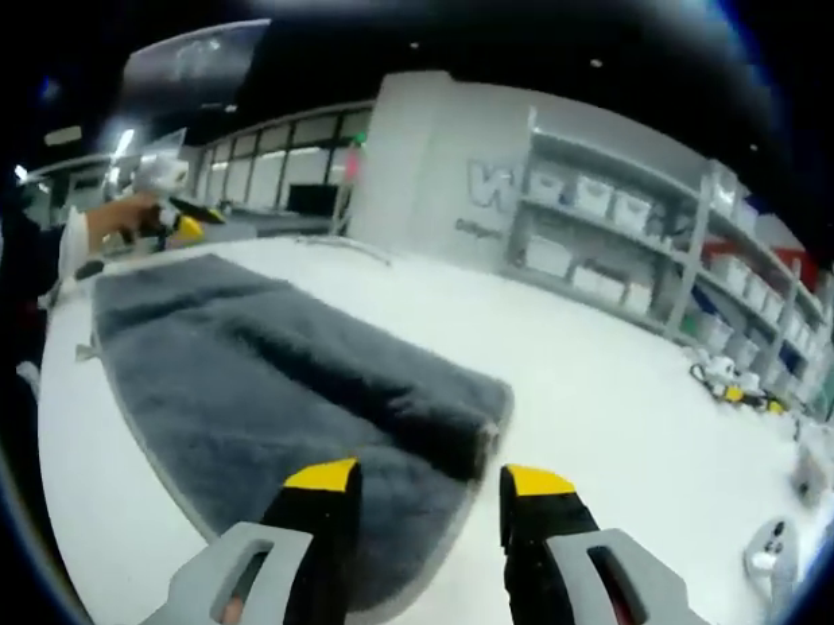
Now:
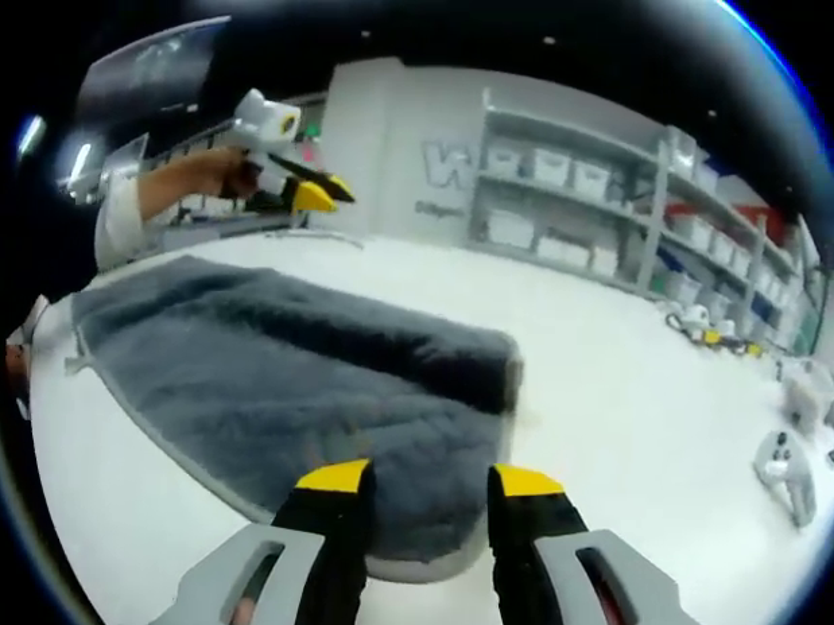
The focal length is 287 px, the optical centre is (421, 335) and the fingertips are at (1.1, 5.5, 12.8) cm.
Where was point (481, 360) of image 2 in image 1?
[453, 422]
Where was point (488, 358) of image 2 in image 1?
[460, 423]
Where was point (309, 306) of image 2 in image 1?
[304, 334]
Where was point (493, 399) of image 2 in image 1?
[463, 463]
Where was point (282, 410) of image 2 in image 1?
[248, 443]
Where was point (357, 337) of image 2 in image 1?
[337, 378]
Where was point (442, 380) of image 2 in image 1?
[412, 436]
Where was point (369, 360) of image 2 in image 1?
[347, 402]
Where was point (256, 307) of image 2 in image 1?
[253, 328]
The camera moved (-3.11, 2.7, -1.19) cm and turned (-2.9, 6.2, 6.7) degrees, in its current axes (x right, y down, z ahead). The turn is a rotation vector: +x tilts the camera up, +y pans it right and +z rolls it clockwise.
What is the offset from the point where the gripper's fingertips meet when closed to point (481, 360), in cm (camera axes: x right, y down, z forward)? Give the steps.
Match in image 1: (453, 422)
Lens distortion: small
Corrected for the turn = (453, 422) rotated by (2.9, -6.2, -6.7) degrees = (431, 403)
Shift in x = 431 - 481 = -50 px
Pixels from centre = 431 - 421 = 10 px
Depth = (focal length * move right - pixels from centre * move ahead) / shift = (287 * (-3.11) - 10 * (-1.19)) / (-50) = (-892.57 - (-11.9)) / (-50) = -880.67 / (-50) = 17.6 cm
Right of the camera = (x - centre x) * depth / focal length = (481 - 421) * 17.6 / 287 = 3.7 cm
Down from the camera = (y - centre y) * depth / focal length = (360 - 335) * 17.6 / 287 = 1.5 cm
Offset = (right, down, depth) - fingertips = (3.7, 1.5, 17.6) - (1.1, 5.5, 12.8) = (2.6, -4.0, 4.8) cm
Is that point where the fingertips would close? no
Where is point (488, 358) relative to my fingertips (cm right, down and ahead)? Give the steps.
Match in image 1: (460, 423)
Lens distortion: small
Corrected for the turn = (460, 423) rotated by (2.9, -6.2, -6.7) degrees = (437, 403)
Shift in x = 437 - 488 = -51 px
Pixels from centre = 437 - 421 = 16 px
Depth = (focal length * move right - pixels from centre * move ahead) / shift = (287 * (-3.11) - 16 * (-1.19)) / (-51) = (-892.57 - (-19.04)) / (-51) = -873.53 / (-51) = 17.1 cm
Right of the camera = (x - centre x) * depth / focal length = (488 - 421) * 17.1 / 287 = 4.0 cm
Down from the camera = (y - centre y) * depth / focal length = (358 - 335) * 17.1 / 287 = 1.4 cm
Offset = (right, down, depth) - fingertips = (4.0, 1.4, 17.1) - (1.1, 5.5, 12.8) = (2.9, -4.1, 4.3) cm
Is that point where the fingertips would close? no
